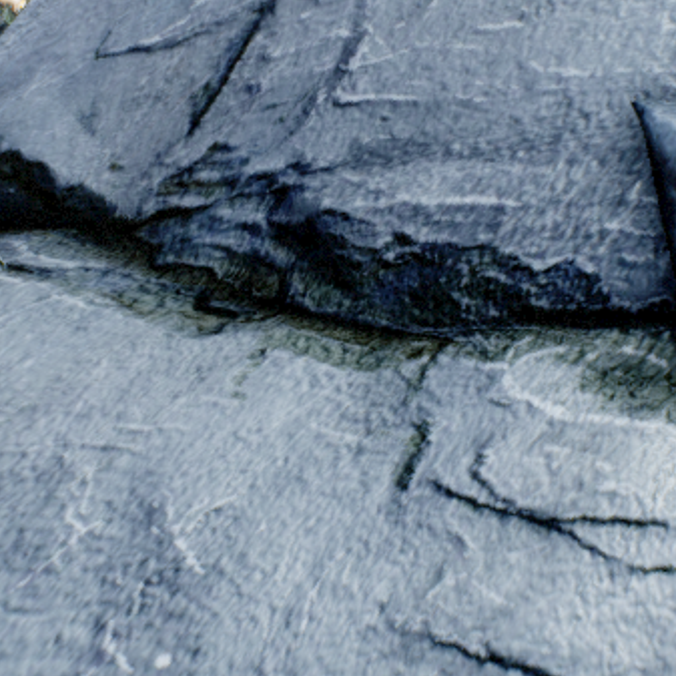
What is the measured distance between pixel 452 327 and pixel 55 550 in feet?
4.52

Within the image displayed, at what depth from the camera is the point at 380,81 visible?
7.69ft

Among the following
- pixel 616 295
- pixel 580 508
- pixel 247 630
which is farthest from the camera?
pixel 616 295

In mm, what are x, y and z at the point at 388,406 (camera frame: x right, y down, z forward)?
(152, 193, 2091)

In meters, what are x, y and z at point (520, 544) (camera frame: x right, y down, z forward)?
(0.46, 0.51, 1.79)

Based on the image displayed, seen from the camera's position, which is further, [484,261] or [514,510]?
[484,261]

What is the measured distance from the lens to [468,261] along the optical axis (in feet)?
7.27

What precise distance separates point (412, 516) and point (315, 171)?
124 cm

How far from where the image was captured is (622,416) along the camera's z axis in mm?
1992

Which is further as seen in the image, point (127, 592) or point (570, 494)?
point (570, 494)

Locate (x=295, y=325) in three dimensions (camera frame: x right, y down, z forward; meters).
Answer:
(-0.15, -0.06, 2.32)

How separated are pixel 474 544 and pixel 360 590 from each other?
1.04 feet

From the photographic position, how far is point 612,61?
2191 millimetres

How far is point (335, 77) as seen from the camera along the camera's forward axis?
238cm

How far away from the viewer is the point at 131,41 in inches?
107

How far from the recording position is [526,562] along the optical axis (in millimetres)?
1768

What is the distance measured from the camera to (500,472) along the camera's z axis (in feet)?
6.25

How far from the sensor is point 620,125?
215 cm

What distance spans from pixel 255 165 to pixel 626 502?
5.43 feet

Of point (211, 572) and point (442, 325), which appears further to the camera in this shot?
point (442, 325)

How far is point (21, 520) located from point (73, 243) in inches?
48.7

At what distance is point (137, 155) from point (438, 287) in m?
1.40

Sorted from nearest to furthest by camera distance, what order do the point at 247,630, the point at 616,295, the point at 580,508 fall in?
1. the point at 247,630
2. the point at 580,508
3. the point at 616,295
